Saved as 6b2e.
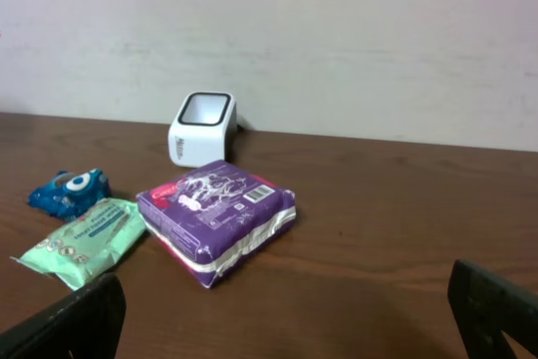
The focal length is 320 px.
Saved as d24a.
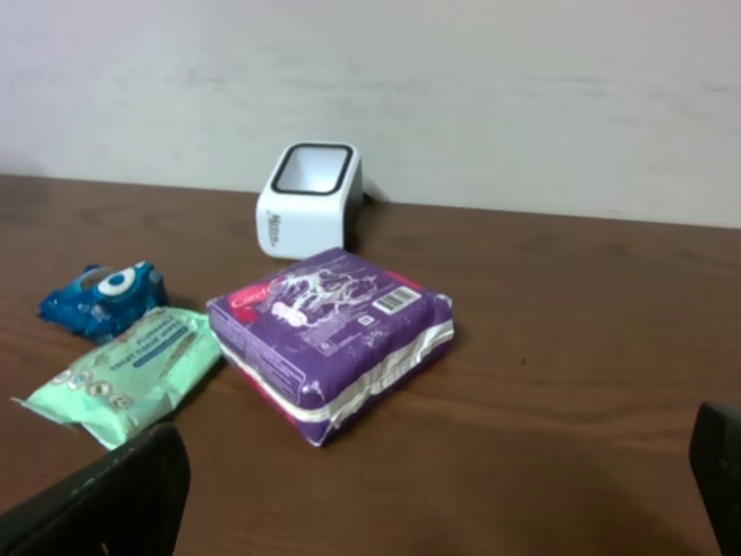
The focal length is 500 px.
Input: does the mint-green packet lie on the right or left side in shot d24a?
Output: Left.
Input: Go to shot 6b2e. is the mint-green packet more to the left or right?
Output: Left.
